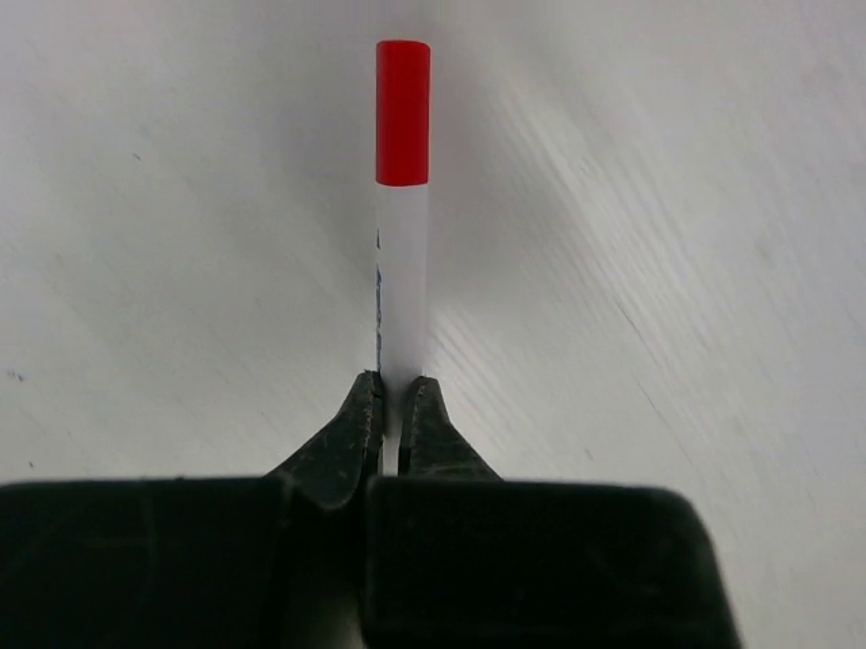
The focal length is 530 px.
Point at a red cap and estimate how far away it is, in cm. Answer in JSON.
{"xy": [401, 60], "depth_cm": 10.9}
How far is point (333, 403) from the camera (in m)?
0.188
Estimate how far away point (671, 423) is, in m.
0.180
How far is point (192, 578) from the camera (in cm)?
3.2
